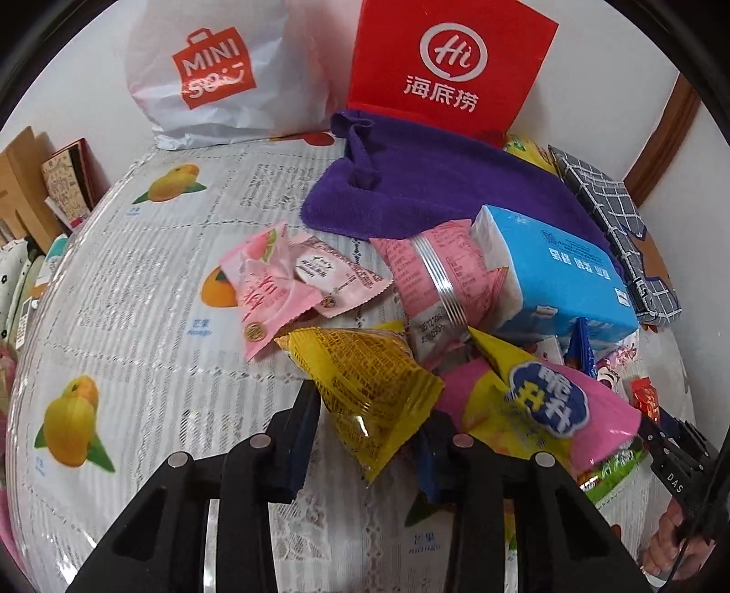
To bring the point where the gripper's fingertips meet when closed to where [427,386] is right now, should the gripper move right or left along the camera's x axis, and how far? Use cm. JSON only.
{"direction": "right", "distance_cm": 2.1}

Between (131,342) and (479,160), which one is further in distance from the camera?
(479,160)

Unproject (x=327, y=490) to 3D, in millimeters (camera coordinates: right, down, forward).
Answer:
(-16, 84, 117)

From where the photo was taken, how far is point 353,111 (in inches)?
10.87

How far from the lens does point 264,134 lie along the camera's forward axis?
28.0 cm

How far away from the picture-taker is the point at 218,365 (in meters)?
0.14

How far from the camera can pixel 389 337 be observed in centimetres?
10.9

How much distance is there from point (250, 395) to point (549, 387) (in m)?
0.14

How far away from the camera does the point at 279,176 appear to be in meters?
0.24

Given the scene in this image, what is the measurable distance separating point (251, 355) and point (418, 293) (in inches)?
3.79

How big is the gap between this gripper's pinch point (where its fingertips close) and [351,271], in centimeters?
7.5

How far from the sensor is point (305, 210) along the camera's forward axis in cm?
20.4

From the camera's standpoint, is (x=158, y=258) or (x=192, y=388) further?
(x=158, y=258)

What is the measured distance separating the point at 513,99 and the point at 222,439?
46.1 centimetres

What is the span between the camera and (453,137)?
12.03 inches

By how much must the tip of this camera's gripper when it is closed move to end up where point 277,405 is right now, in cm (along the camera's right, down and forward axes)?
(-4.3, 1.2, 0.7)

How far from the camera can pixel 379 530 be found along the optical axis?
4.20 inches

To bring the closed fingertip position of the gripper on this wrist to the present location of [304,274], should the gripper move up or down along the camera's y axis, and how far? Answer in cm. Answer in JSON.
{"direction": "up", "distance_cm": 5.9}

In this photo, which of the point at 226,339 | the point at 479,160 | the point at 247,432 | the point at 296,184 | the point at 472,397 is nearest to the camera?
the point at 472,397

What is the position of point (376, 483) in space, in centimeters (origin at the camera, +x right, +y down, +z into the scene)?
(0.8, 8.2, 12.1)

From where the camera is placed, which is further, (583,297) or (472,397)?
(583,297)

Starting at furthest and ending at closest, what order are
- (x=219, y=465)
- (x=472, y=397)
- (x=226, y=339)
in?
(x=226, y=339) → (x=472, y=397) → (x=219, y=465)

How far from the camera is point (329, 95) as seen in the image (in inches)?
11.27

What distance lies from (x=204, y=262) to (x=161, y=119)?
0.25 metres

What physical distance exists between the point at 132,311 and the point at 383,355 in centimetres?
17.4

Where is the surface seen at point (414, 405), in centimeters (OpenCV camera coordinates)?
(1.7, 2.7, 8.3)

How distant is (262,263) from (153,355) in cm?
9.0
